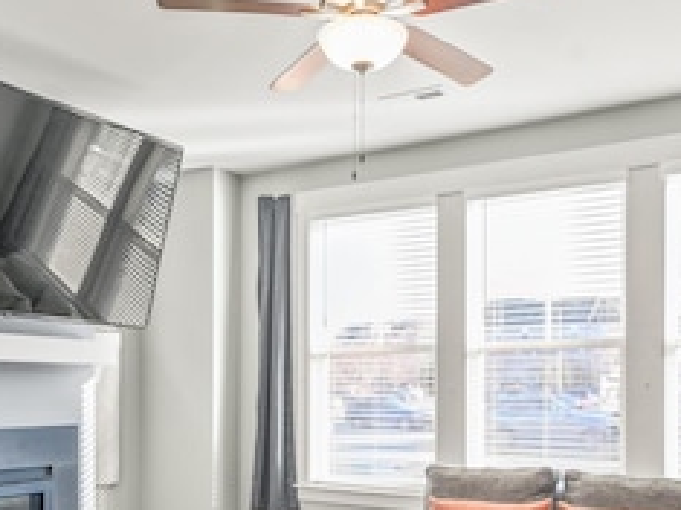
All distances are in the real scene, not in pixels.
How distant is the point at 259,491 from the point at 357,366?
0.99m

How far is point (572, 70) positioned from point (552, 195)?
79 cm

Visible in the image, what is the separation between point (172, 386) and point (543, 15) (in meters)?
3.18

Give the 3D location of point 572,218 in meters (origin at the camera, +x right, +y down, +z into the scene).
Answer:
(1.18, -0.15, 4.40)

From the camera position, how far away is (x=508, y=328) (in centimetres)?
449

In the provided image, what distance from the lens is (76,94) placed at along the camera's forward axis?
4.08 m

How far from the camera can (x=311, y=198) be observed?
203 inches

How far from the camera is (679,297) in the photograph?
160 inches

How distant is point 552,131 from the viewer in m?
4.52

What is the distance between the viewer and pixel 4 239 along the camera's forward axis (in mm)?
3435

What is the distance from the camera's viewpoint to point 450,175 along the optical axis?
4.73 metres

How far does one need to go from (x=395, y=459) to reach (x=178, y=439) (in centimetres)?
143

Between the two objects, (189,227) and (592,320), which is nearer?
(592,320)

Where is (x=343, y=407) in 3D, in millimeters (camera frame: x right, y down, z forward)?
(13, 937, 4945)

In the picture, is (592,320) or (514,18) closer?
(514,18)

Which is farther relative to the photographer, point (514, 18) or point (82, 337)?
point (82, 337)

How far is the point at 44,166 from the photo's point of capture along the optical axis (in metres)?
3.51

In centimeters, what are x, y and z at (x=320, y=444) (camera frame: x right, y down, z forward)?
(-13, 118, 498)

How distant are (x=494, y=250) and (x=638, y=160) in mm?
837

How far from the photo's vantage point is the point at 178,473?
5118 millimetres

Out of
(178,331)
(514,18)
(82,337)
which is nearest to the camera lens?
(514,18)

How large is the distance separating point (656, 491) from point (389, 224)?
2150 mm

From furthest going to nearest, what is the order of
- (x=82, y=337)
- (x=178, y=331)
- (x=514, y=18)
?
(x=178, y=331) > (x=82, y=337) > (x=514, y=18)
